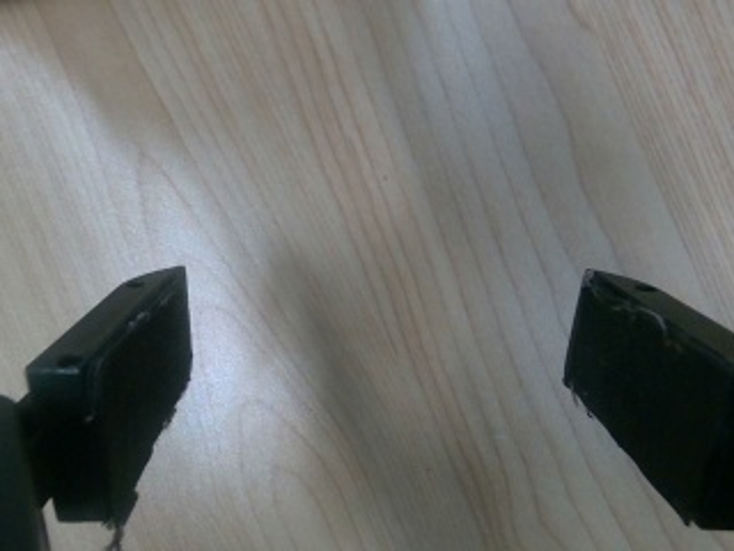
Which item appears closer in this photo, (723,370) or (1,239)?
(723,370)

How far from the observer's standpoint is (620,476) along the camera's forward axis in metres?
0.149

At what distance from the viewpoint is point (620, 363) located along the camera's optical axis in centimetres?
8.6

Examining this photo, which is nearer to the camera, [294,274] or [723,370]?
[723,370]

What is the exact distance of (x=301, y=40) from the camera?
0.138m

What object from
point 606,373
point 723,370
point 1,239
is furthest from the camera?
point 1,239

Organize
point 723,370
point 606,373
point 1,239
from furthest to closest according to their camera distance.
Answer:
point 1,239, point 606,373, point 723,370

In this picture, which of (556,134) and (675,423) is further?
(556,134)

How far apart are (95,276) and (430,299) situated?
96 millimetres

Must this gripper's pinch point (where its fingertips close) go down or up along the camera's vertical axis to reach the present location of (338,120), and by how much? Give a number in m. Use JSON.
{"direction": "up", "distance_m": 0.050}

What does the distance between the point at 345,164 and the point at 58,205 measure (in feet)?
0.271

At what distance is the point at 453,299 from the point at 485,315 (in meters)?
0.010

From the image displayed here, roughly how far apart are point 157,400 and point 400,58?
0.361 feet

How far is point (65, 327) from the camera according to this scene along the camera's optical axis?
137 millimetres

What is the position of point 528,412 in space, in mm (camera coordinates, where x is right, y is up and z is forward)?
(46, -39, 146)

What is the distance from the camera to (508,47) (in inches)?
5.59

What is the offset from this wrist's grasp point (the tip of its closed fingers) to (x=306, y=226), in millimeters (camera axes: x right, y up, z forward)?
(-18, 20, 28)

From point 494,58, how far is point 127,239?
115 mm

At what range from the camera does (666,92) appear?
145 mm

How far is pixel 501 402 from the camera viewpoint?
0.478 ft

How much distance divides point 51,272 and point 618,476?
0.569 feet

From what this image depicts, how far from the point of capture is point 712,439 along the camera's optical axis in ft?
0.229

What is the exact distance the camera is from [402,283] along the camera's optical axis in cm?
14.3

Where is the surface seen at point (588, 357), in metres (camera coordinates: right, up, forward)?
(0.040, -0.015, 0.094)

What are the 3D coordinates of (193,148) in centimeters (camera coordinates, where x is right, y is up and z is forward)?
(-4.9, 3.6, 13.7)

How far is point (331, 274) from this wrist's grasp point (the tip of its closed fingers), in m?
0.031

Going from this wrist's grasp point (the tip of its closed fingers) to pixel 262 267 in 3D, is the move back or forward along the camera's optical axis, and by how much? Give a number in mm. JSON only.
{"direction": "forward", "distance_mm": 27}
